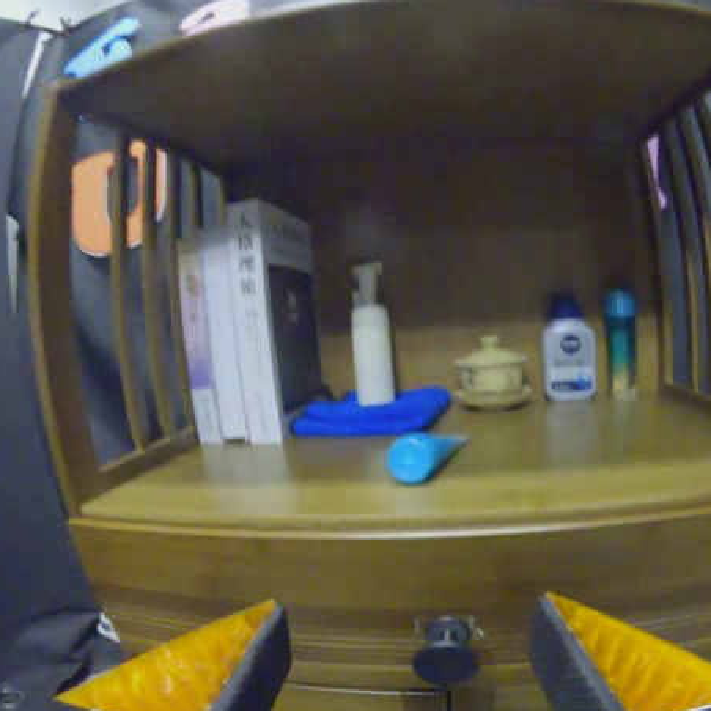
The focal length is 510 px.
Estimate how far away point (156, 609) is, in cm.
30.4
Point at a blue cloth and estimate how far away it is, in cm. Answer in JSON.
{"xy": [337, 419], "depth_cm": 49.4}
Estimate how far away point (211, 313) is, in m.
0.458
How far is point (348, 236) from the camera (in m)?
0.581
